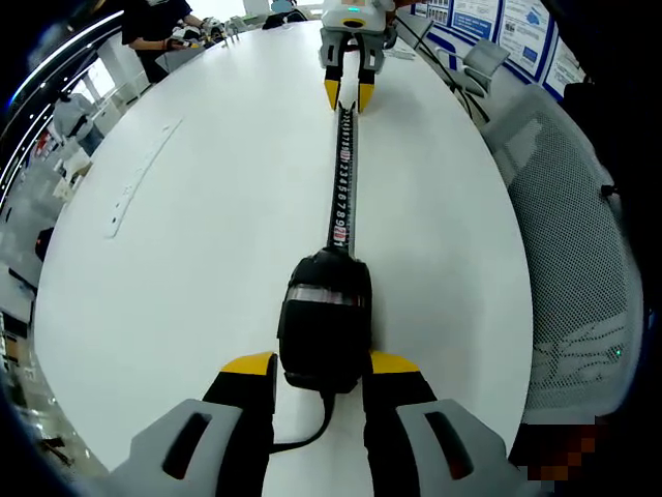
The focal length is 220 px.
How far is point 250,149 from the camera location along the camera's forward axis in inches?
10.32

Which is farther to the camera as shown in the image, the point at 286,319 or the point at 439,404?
the point at 286,319

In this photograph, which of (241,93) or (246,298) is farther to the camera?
(241,93)

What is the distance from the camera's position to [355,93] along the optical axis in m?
0.31

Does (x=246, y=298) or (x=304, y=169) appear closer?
(x=246, y=298)

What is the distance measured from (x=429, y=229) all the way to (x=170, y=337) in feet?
0.95

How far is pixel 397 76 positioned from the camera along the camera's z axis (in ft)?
1.16

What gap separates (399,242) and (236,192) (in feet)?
0.61

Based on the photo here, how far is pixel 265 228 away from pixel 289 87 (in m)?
0.33

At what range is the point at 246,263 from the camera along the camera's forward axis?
0.651 feet

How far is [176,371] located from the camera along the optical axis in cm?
15.8

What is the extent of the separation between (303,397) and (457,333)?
14.5cm

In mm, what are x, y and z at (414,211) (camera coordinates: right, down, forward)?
(92, -42, 211)

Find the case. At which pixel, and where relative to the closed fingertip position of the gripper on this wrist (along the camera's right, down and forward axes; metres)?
(326, 322), offset (-0.003, -0.029, -0.027)

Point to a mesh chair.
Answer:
(579,238)

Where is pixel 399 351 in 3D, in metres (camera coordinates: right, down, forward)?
(0.062, 0.083, 0.162)

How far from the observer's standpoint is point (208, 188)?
240 millimetres

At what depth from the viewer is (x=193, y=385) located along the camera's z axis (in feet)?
0.50

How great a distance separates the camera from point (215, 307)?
0.18m
